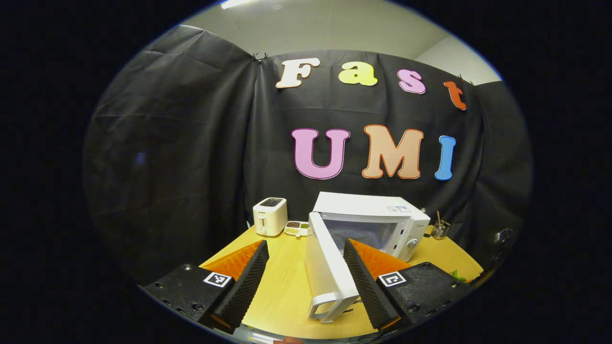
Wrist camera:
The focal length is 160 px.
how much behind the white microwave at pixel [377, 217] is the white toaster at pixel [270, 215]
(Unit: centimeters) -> ~21.1 cm
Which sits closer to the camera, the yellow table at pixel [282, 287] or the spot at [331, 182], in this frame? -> the yellow table at pixel [282, 287]
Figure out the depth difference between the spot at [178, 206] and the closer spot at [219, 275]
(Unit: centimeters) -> ~43.7 cm
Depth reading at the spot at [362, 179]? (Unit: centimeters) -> ~78.4 cm
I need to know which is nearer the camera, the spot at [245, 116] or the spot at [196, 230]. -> the spot at [196, 230]
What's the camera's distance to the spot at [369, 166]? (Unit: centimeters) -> ~76.2 cm
